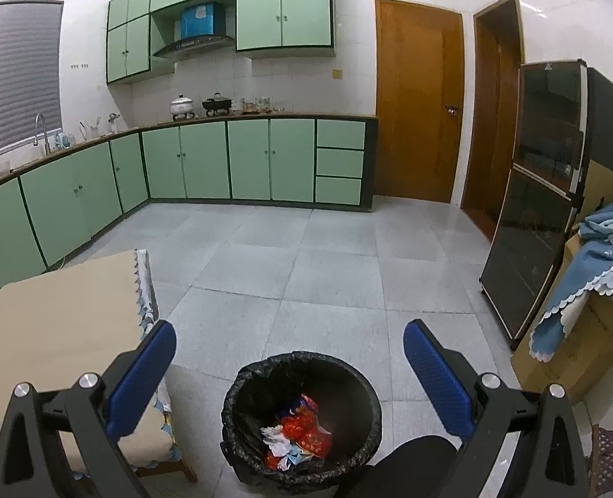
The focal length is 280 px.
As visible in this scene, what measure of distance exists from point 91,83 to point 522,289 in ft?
11.943

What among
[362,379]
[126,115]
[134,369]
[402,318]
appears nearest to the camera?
[134,369]

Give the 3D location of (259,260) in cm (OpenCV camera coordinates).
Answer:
(-26.7, 6.7, 156.8)

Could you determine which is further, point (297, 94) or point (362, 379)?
point (297, 94)

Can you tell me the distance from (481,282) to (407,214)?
109.6 centimetres

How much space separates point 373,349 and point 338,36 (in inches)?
98.62

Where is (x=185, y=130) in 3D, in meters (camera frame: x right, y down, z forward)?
(-1.026, -1.019, 2.058)

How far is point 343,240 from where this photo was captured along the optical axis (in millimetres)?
1789

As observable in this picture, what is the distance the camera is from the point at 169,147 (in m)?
2.149

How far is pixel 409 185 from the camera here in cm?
255.7

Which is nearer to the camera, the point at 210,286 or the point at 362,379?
the point at 362,379

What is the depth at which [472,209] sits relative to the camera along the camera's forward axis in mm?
2390

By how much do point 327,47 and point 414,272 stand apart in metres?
1.747

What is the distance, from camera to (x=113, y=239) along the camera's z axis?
1788mm

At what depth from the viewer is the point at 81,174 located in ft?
4.950

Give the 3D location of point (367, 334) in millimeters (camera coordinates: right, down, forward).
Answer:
(254, 352, 1083)

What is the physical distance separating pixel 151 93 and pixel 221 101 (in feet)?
3.634

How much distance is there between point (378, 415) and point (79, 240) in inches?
86.32

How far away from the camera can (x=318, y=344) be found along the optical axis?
104.2cm

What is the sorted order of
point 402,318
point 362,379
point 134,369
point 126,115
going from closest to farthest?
point 134,369 < point 362,379 < point 402,318 < point 126,115

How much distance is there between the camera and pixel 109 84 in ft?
6.480

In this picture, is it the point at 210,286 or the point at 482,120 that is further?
the point at 482,120

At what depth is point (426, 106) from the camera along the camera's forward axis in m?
2.168
